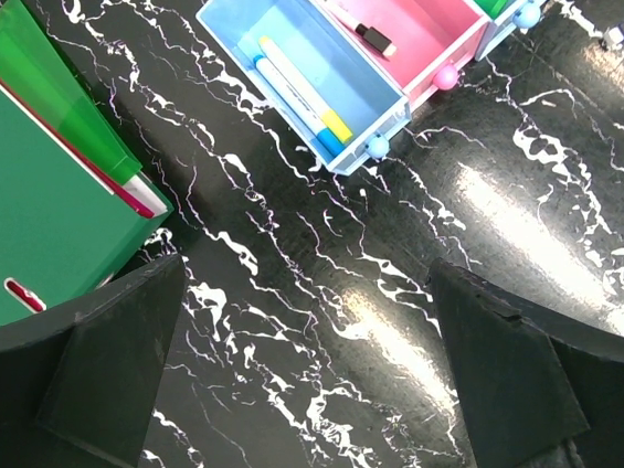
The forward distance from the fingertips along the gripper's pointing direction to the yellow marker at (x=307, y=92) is 9.6 inches.
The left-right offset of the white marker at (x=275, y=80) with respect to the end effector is 1.3 inches to the left.
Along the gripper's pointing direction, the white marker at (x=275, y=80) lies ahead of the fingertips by 10.1 inches.
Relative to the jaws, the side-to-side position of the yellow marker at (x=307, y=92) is 0.2 inches to the left.
